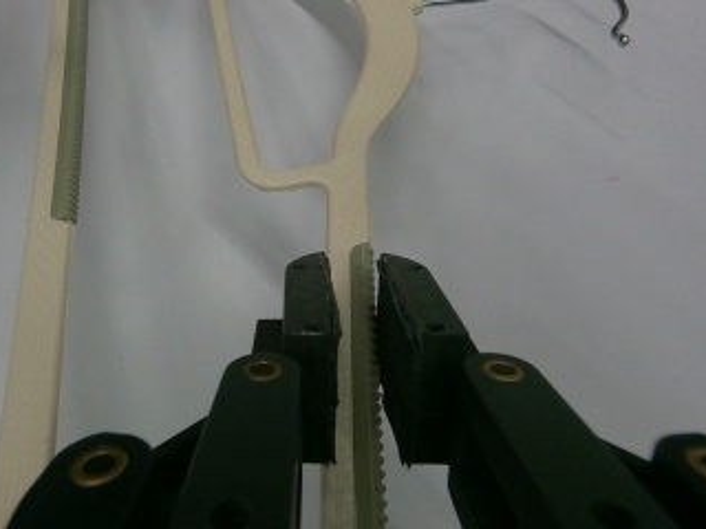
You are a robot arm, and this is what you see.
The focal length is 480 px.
[INFO] point (294, 38) depth: 20.0 cm
[INFO] point (179, 168) distance from point (490, 190): 11.4 cm
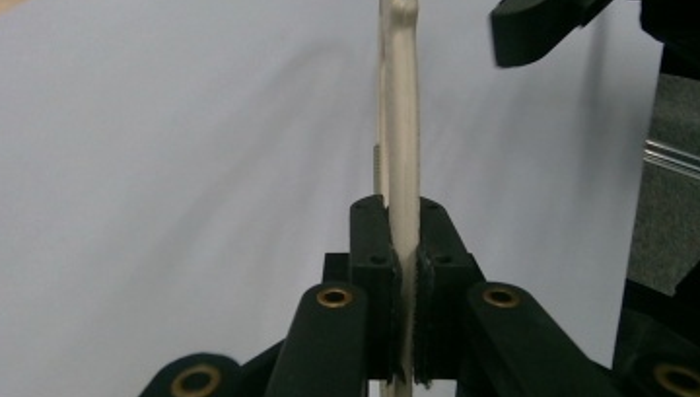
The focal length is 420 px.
[INFO] point (317, 92) depth: 30.5 cm
[INFO] point (160, 170) distance from point (174, 178): 1.1 cm
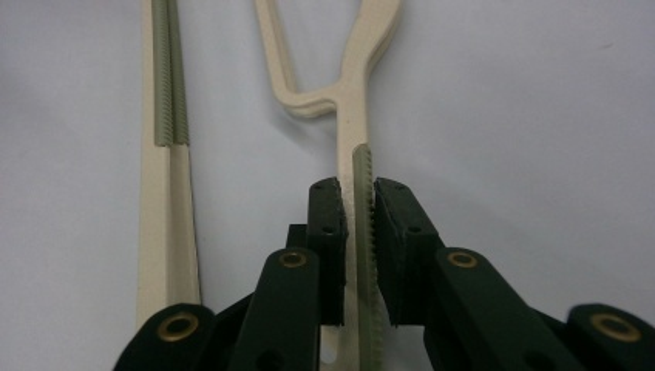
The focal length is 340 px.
[INFO] point (643, 122) depth: 12.6 cm
[INFO] point (132, 249) distance from point (643, 122): 20.3 cm
